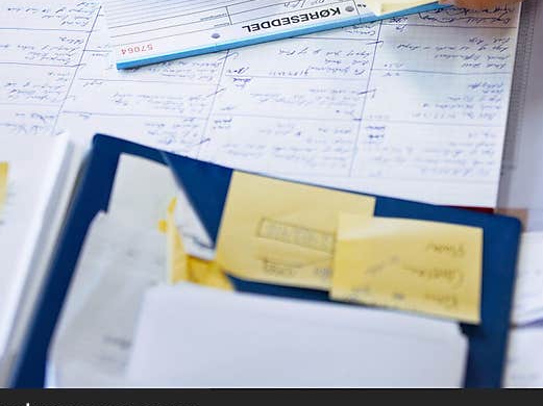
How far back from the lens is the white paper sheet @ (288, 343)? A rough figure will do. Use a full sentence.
From the lens, the white paper sheet @ (288, 343) is about 607 mm away.
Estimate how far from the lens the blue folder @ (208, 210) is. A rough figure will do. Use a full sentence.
Measured from the camera, the blue folder @ (208, 210) is 652 mm away.
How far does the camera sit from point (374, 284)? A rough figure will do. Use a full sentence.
The depth of point (374, 284) is 625 mm.
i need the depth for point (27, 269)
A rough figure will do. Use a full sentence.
Point (27, 269) lies at roughly 639 mm from the camera.
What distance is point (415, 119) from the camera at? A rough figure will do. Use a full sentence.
In this image, the depth of point (415, 119) is roughly 694 mm.
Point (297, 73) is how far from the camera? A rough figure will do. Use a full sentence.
The distance from the camera to point (297, 73) is 719 mm.
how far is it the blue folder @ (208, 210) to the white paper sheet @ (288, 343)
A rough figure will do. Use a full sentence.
Measured point to point, the blue folder @ (208, 210) and the white paper sheet @ (288, 343) are 83 mm apart.
